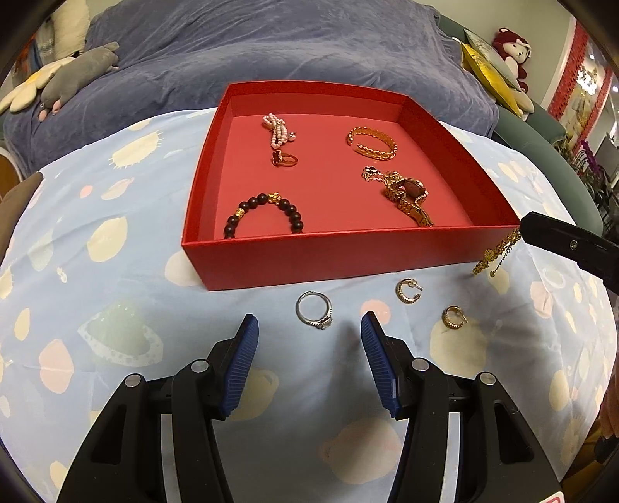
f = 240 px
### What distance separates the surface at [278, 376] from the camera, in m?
0.12 m

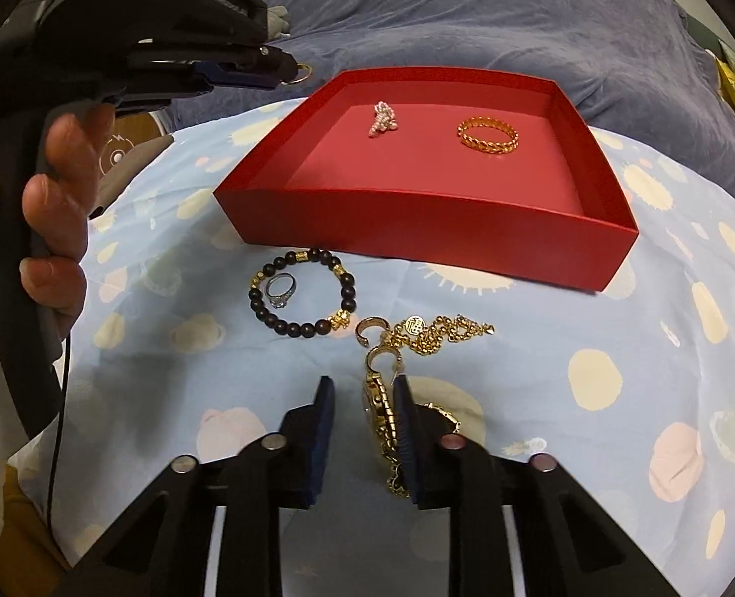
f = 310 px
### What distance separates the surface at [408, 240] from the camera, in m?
0.16 m

